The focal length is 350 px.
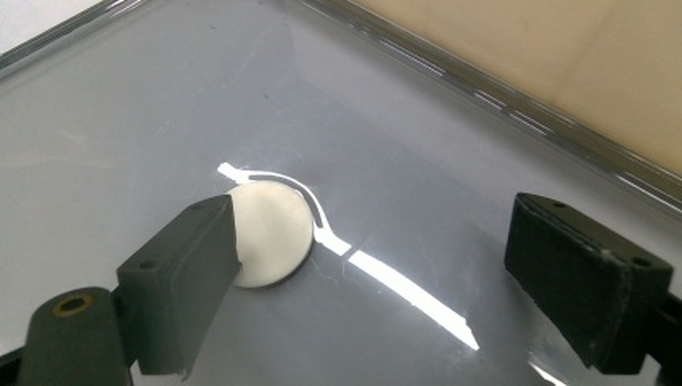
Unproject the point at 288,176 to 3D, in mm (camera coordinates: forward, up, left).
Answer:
(124, 6, 18)

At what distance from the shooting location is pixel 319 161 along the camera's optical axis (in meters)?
0.126

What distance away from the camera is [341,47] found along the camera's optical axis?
154mm

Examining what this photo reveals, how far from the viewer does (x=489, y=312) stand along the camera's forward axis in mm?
99

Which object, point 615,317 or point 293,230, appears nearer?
point 615,317

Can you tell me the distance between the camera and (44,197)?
12.4cm

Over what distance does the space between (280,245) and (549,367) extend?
81 mm

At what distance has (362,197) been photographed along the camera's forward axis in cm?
11.9

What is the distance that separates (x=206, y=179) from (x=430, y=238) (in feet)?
0.262

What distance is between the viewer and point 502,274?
0.341 ft

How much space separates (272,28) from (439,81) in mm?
81

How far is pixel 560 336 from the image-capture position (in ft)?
0.312

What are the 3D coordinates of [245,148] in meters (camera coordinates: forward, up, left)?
(0.130, 0.016, 0.036)

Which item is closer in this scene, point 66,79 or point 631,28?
point 631,28

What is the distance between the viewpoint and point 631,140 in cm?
11.8

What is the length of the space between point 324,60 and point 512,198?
9.4cm

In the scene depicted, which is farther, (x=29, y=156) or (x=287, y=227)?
(x=29, y=156)

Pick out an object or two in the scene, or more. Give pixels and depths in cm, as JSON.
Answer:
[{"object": "grey tray", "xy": [451, 103], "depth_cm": 13.5}, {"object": "white disc", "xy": [269, 234], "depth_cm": 10.9}]
